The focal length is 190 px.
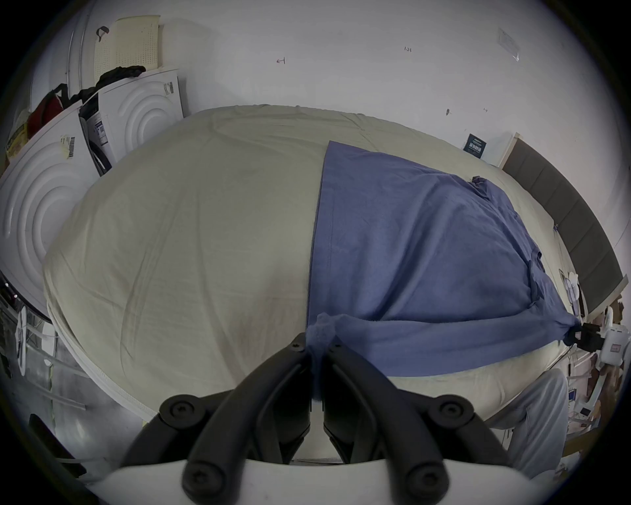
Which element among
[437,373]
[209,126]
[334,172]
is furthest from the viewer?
[209,126]

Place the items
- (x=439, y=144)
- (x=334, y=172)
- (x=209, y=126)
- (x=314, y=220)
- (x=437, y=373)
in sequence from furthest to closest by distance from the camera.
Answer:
(x=439, y=144) > (x=209, y=126) > (x=334, y=172) > (x=314, y=220) > (x=437, y=373)

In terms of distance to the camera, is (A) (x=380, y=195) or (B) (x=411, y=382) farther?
(A) (x=380, y=195)

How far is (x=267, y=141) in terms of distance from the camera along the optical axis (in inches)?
15.52

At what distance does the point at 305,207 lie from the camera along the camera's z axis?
0.260m

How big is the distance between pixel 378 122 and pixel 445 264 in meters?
0.785

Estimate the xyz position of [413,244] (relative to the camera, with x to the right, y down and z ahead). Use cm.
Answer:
(13.5, -1.3, 23.5)

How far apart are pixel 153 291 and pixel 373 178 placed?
0.384m

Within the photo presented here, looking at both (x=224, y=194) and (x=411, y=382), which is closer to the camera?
(x=411, y=382)

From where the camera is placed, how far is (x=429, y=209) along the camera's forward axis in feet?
0.913

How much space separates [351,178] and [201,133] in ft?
1.716

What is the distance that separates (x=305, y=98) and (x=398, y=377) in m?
1.195

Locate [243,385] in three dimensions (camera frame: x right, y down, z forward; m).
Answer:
(-0.027, 0.050, 0.056)

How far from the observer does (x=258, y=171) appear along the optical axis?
1.007 feet

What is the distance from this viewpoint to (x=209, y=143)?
0.390 metres

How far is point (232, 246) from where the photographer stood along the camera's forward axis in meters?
0.212

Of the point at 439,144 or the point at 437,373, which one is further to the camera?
the point at 439,144

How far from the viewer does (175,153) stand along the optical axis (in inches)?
14.35

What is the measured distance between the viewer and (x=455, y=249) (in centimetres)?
23.5

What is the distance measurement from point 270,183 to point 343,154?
0.186 metres

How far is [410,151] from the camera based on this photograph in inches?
18.84

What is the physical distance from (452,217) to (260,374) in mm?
357

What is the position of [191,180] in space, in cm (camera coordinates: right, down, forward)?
(-23.6, -13.8, 28.7)
